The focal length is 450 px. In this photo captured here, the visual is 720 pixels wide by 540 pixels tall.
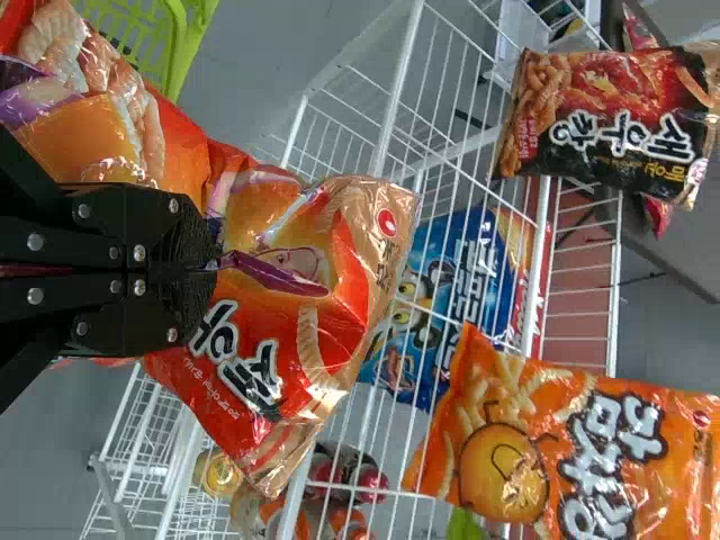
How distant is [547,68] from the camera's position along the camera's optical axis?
49.7 centimetres

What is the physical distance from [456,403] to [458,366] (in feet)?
0.12

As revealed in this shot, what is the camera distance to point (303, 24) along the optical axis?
1502mm

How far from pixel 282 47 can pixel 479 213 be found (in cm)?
119.2

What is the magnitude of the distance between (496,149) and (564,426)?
0.32m

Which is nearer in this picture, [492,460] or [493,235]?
[492,460]

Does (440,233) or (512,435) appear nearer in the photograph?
(512,435)

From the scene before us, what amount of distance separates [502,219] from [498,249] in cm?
4.0

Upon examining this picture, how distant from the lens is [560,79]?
19.07 inches

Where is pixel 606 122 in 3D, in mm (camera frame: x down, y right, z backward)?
(-149, 248, -450)

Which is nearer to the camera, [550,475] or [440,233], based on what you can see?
[550,475]

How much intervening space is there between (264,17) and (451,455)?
1483 mm

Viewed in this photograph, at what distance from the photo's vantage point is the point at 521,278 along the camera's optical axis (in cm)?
53.1

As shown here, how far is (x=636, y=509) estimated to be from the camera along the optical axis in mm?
321

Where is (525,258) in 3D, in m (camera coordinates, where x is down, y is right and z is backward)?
(-0.011, 0.196, -0.540)

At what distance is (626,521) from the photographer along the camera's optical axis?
1.049ft

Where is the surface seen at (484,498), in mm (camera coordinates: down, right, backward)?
(189, 97, -357)

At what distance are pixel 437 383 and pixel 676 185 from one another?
31.5 centimetres

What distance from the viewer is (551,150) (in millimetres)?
475

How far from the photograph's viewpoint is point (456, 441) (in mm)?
392

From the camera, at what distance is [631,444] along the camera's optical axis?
0.34 meters
